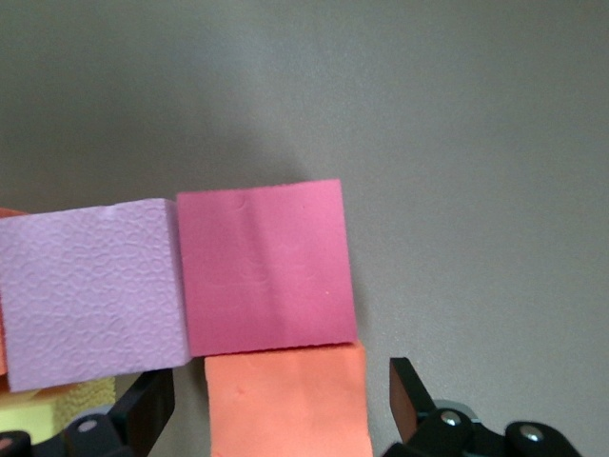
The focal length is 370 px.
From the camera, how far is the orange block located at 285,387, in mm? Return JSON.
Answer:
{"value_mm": 128}
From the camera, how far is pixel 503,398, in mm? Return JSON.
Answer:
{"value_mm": 192}
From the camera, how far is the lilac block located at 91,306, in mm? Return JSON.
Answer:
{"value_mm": 118}
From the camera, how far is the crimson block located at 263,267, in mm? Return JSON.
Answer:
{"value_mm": 129}
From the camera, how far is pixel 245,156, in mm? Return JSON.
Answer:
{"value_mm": 192}
